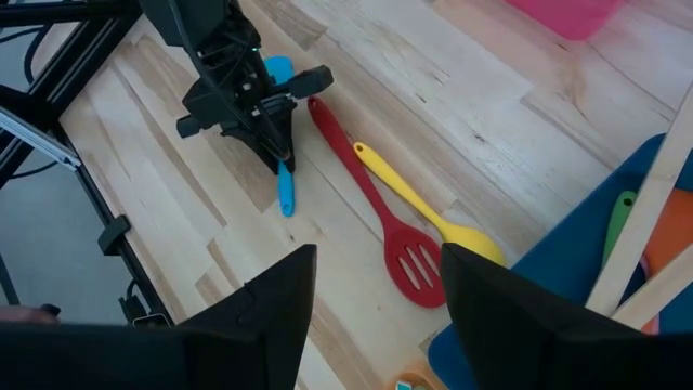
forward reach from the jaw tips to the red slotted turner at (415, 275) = 208 mm
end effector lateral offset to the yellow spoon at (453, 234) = 94 mm right
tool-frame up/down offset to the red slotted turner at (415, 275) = 144 mm down
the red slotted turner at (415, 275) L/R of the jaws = Right
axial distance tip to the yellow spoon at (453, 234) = 216 mm
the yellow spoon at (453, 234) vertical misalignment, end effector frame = 102 mm down
